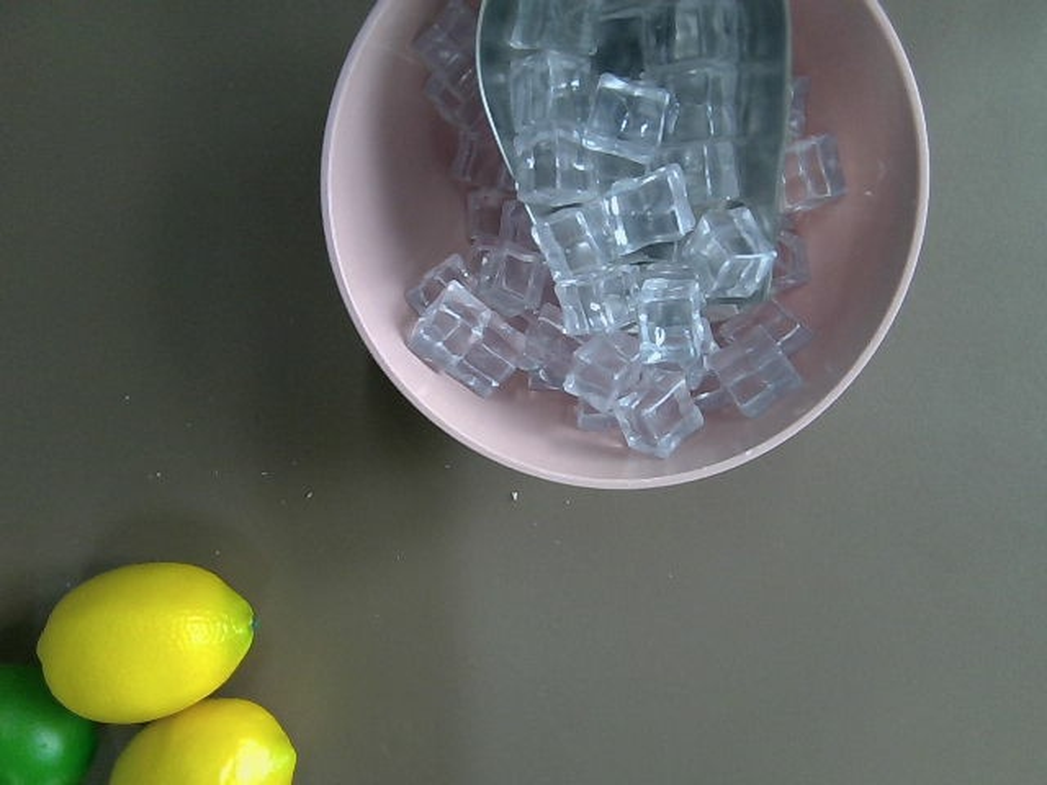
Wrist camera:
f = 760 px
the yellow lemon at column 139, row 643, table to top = 0.063 metres.
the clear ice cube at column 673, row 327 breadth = 0.024 metres.
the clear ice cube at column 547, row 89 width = 0.028 metres.
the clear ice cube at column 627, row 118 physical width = 0.025 metres.
